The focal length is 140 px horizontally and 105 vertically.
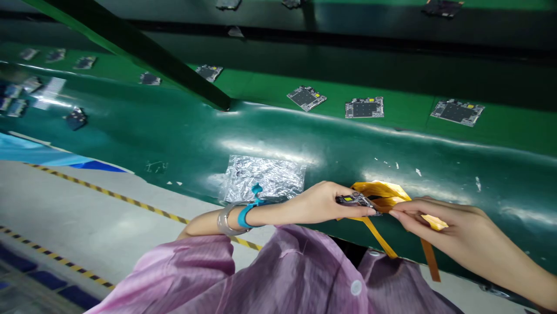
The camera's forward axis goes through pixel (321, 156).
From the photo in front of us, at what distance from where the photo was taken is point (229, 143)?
1.183ft

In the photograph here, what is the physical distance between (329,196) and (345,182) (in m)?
0.121

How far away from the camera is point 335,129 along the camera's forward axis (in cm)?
32.4

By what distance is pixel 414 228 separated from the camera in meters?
0.161

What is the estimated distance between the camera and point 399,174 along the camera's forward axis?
29.5cm

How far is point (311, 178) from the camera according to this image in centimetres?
31.7

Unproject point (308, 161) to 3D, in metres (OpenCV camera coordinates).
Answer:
(-0.031, 0.016, 0.322)

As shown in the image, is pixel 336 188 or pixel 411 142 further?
pixel 411 142

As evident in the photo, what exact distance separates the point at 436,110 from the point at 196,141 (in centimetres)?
62.9

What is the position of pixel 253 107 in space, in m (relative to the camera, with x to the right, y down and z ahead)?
(-0.186, -0.175, 0.368)

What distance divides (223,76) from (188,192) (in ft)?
1.500

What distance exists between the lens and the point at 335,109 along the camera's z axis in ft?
1.134

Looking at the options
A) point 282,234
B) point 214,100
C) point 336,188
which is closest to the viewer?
point 336,188

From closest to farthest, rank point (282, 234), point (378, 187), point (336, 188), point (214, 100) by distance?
1. point (336, 188)
2. point (378, 187)
3. point (214, 100)
4. point (282, 234)

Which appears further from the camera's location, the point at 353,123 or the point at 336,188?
the point at 353,123

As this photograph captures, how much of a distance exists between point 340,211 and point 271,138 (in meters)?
0.272

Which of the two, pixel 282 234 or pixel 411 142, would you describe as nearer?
pixel 411 142

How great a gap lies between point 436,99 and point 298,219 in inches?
17.61

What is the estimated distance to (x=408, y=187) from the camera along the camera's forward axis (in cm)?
29.1

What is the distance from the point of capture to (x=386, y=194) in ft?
0.948

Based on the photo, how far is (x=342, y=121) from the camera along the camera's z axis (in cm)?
32.8

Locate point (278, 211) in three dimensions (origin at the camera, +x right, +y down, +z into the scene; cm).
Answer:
(-6.1, 10.4, 19.3)

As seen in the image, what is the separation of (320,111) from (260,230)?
1.232m
